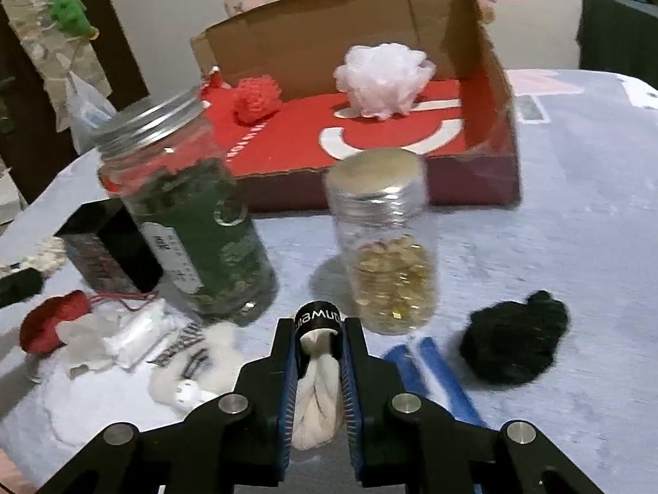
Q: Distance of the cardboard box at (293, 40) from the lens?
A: About 43.2 cm
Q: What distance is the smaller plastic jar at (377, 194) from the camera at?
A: About 13.2 cm
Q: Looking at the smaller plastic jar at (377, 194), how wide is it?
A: About 4.0 cm
